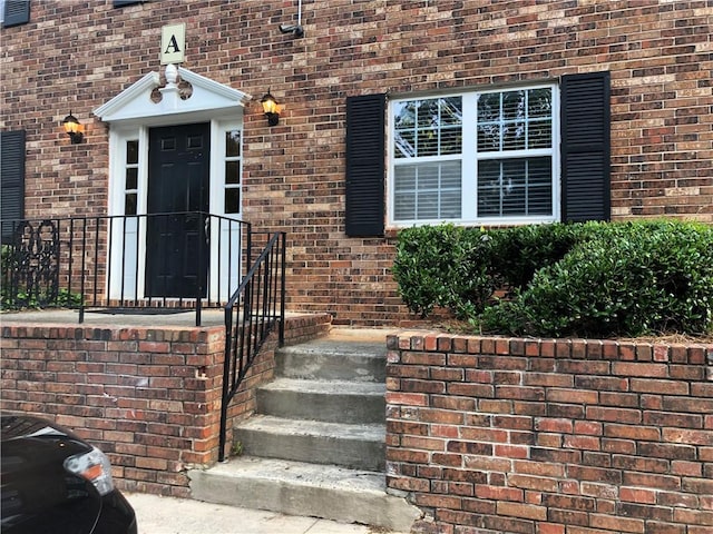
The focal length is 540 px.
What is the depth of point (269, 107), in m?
5.73
